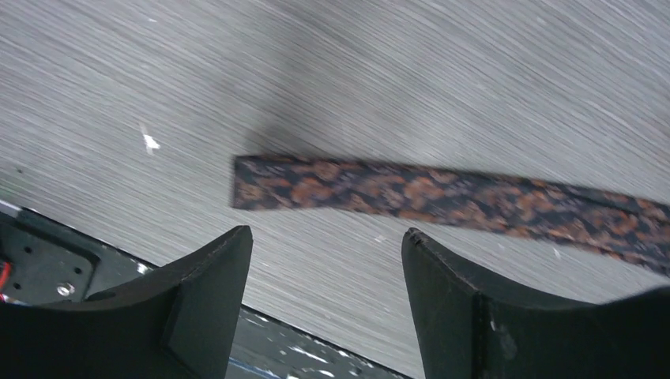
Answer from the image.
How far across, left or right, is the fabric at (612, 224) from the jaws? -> right: 227 millimeters
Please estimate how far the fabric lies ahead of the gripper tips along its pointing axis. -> 70 millimeters
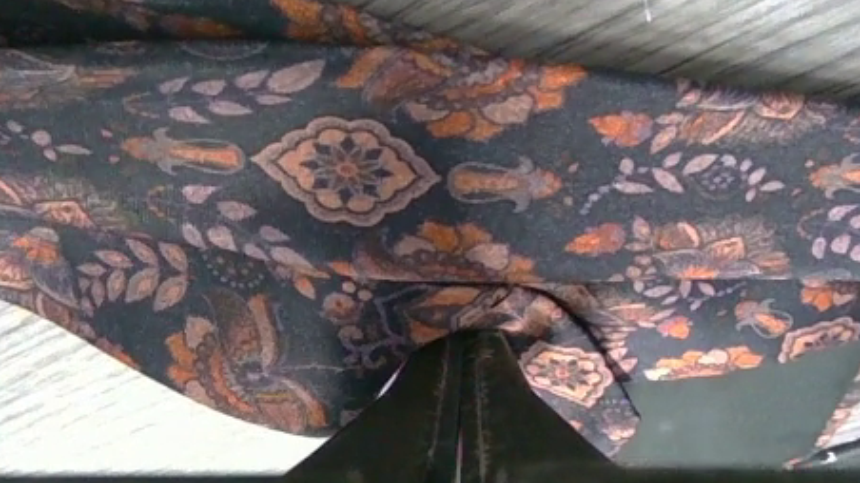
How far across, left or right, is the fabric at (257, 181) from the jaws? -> left: 25 millimeters
